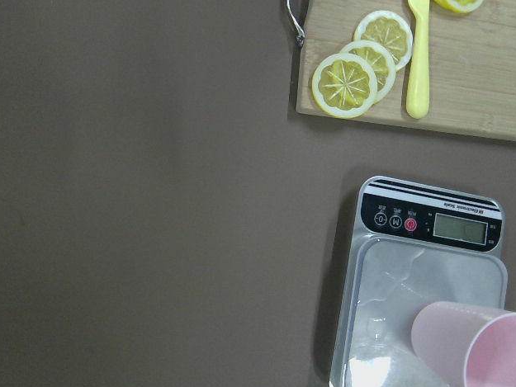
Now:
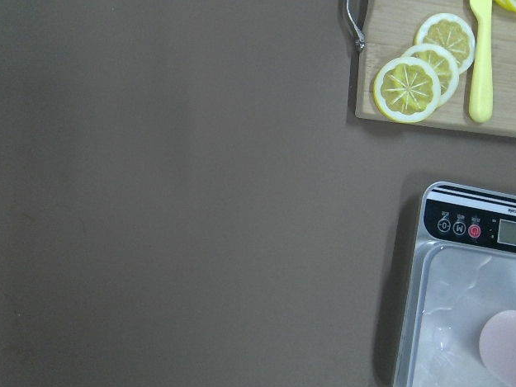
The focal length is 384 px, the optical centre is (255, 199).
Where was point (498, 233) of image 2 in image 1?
[434, 226]
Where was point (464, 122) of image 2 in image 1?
[402, 118]
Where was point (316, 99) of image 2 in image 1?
[257, 94]
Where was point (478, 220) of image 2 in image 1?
[414, 214]
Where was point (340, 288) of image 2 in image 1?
[281, 281]
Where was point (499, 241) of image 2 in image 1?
[434, 234]
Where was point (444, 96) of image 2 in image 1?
[381, 92]
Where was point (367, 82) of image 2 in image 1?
[306, 78]
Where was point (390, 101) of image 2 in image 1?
[328, 97]
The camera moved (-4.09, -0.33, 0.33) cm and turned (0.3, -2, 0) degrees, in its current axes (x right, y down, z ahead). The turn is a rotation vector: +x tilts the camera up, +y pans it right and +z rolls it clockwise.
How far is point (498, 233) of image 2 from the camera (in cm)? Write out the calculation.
In image 1: (434, 226)
Lens distortion: small
Corrected for the turn = (434, 226) rotated by (-0.3, 2, 0) degrees = (451, 229)
Shift in x = 451 - 498 = -47 px
Pixels from centre = 451 - 255 = 196 px
Depth = (focal length × move right - pixels from centre × move ahead) / shift = (384 × (-4.09) - 196 × 0.33) / (-47) = (-1570.56 - 64.68) / (-47) = -1635.24 / (-47) = 34.8 cm
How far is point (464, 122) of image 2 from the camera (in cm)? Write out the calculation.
In image 1: (402, 118)
Lens distortion: small
Corrected for the turn = (402, 118) rotated by (-0.3, 2, 0) degrees = (417, 119)
Shift in x = 417 - 464 = -47 px
Pixels from centre = 417 - 255 = 162 px
Depth = (focal length × move right - pixels from centre × move ahead) / shift = (384 × (-4.09) - 162 × 0.33) / (-47) = (-1570.56 - 53.46) / (-47) = -1624.02 / (-47) = 34.6 cm
